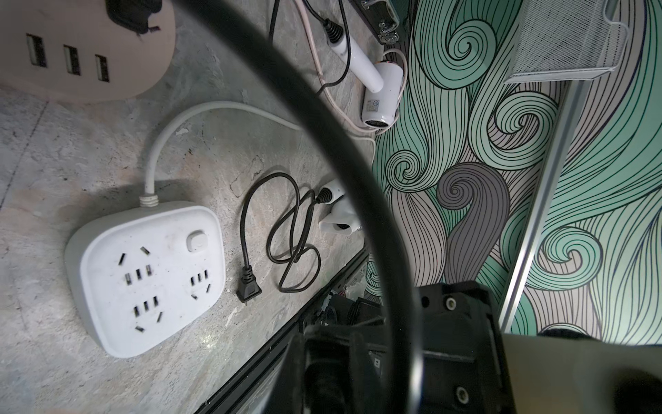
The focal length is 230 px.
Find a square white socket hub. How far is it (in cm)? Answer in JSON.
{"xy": [146, 259], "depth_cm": 16.6}
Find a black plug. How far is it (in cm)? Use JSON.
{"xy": [249, 289], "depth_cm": 28.2}
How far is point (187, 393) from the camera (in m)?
0.250
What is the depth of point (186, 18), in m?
0.190
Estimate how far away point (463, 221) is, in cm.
64.6
